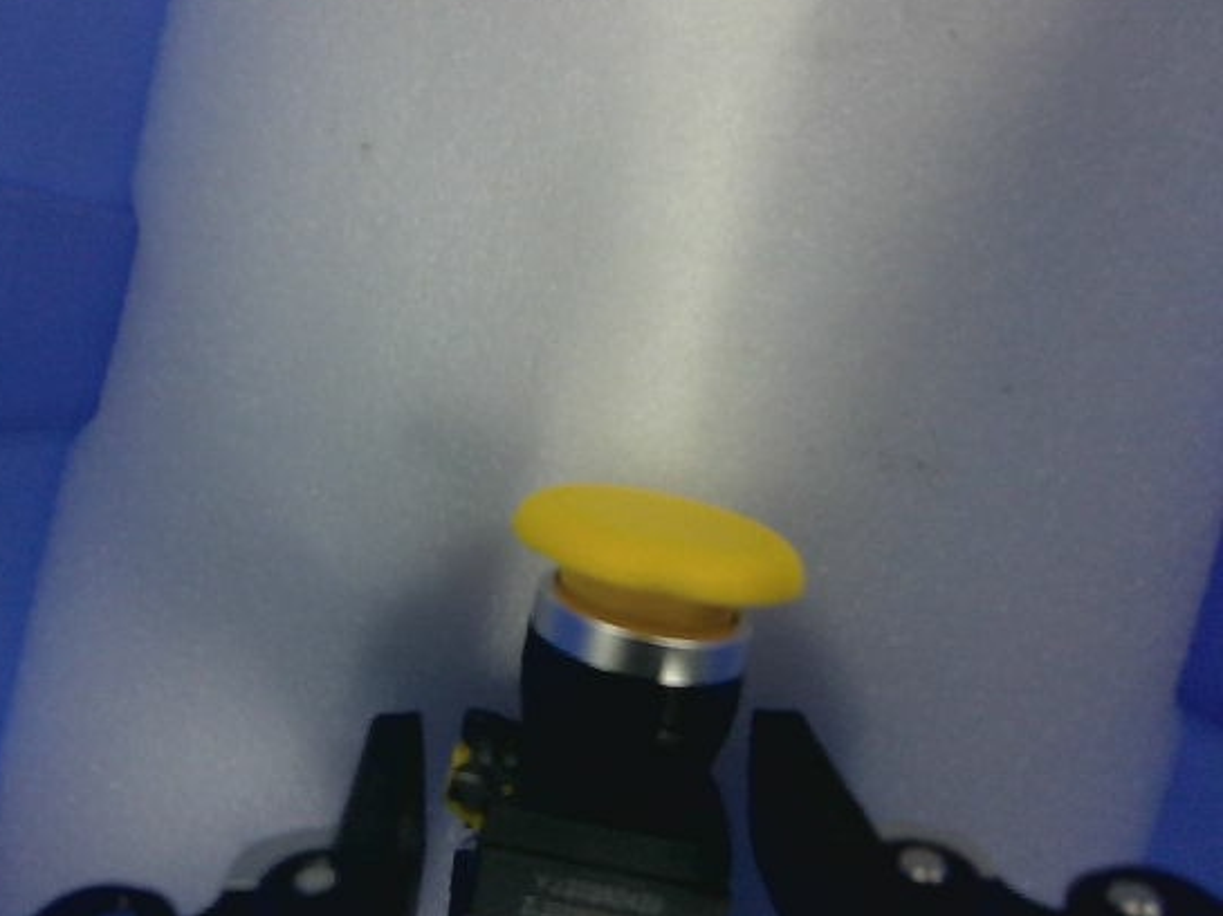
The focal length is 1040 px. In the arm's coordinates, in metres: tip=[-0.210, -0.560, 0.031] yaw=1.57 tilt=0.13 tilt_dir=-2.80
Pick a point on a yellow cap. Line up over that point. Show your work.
Yellow cap: pixel (656, 564)
Where the gripper would land: (586, 773)
Offset right in the image: about 0.009 m
Offset up in the image: about 0.035 m
Image right, in the arm's axes = (cos(yaw), sin(yaw)) = (cos(1.57), sin(1.57)) = (0.001, 1.000)
Image up, in the arm's axes = (-sin(yaw), cos(yaw)) = (-1.000, 0.001)
Move = offset right * image right + offset up * image up = 0.009 * (0.001, 1.000) + 0.035 * (-1.000, 0.001) = (-0.035, 0.009) m
New position = tip + move = (-0.210, -0.560) + (-0.035, 0.009) = (-0.245, -0.551) m
Length of the move = sqrt((-0.035)^2 + 0.009^2) = 0.036 m
Lined up already (within 0.02 m)? 0.036 >= 0.02, so no
